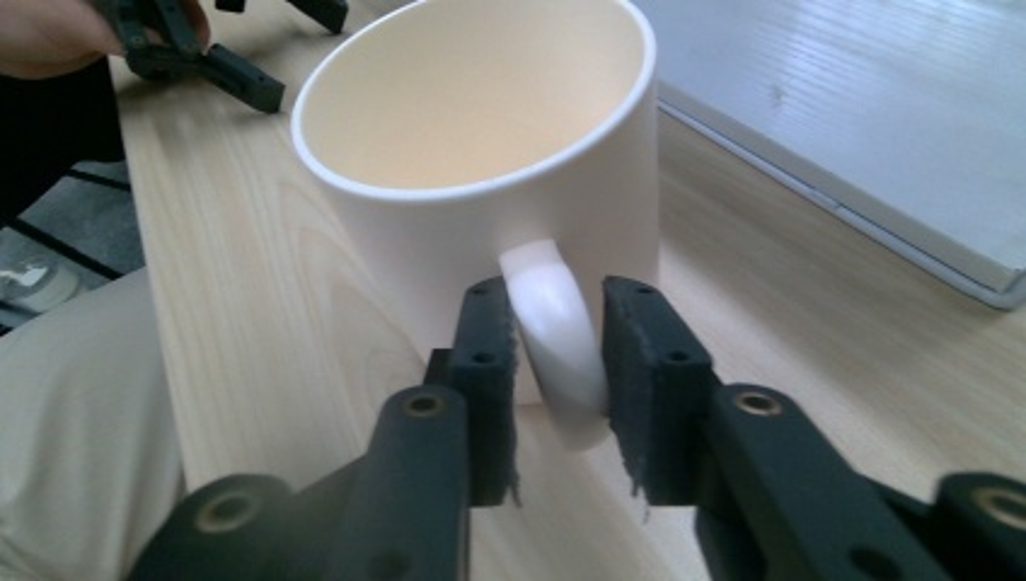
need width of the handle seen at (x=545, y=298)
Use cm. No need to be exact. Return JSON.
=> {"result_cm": 1}
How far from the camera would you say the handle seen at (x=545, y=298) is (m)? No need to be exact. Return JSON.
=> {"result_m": 0.09}
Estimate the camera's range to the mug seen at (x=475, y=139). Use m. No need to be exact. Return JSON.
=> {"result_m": 0.19}
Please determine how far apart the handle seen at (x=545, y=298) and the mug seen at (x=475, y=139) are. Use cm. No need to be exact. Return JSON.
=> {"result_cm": 11}
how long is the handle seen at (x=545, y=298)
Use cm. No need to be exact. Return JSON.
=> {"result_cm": 4}
